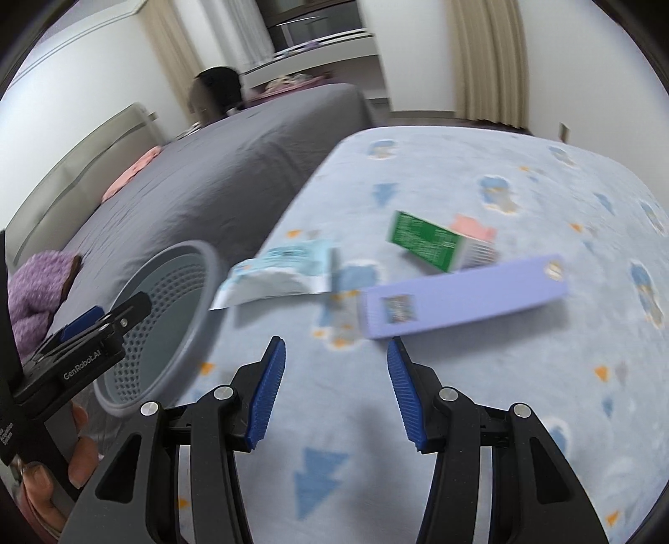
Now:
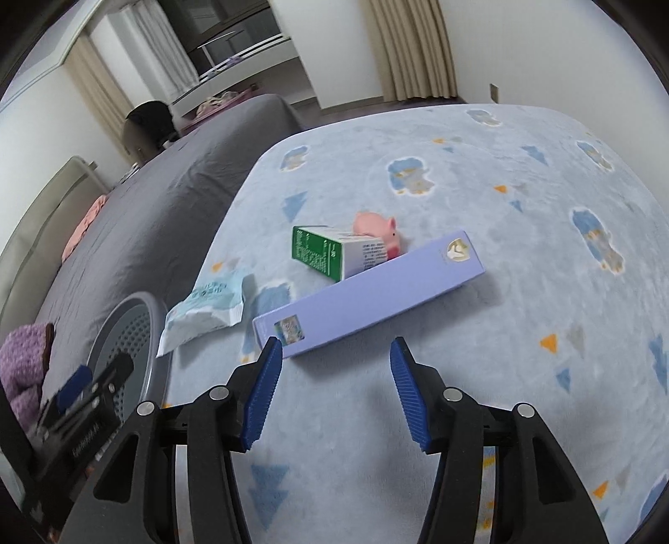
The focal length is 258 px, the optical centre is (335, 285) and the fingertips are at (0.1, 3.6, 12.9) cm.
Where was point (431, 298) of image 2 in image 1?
[527, 307]
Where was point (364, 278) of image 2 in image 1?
[476, 274]
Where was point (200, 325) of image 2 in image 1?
[276, 286]
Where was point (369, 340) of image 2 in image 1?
[457, 337]
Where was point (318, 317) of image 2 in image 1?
[431, 302]
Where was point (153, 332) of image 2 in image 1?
[209, 282]
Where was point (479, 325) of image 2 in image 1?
[550, 344]
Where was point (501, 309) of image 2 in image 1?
[569, 334]
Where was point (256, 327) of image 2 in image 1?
[359, 299]
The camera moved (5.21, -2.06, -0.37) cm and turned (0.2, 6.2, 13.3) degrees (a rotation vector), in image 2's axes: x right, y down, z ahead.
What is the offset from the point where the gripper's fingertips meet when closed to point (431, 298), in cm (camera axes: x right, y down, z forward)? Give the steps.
Same point in image 1: (527, 307)
Lens distortion: too large to triangulate
Depth ≈ 14.8 cm
Right of the camera ≈ 5.8 cm
Down from the camera ≈ 0.8 cm
From the fingertips = (right, down, depth) − fingertips = (5.8, 0.8, 14.8) − (0.1, 3.6, 12.9) = (5.7, -2.8, 1.9) cm
Between the fingers? no
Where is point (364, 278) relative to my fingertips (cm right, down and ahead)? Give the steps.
Same point in image 1: (476, 274)
Lens distortion: too large to triangulate
Depth ≈ 16.2 cm
Right of the camera = (x − centre x) × depth ÷ focal length = (364 − 335) × 16.2 ÷ 258 = 1.8 cm
Down from the camera = (y − centre y) × depth ÷ focal length = (278 − 285) × 16.2 ÷ 258 = -0.4 cm
From the fingertips = (right, down, depth) − fingertips = (1.8, -0.4, 16.2) − (0.1, 3.6, 12.9) = (1.7, -4.0, 3.3) cm
Between the fingers? no
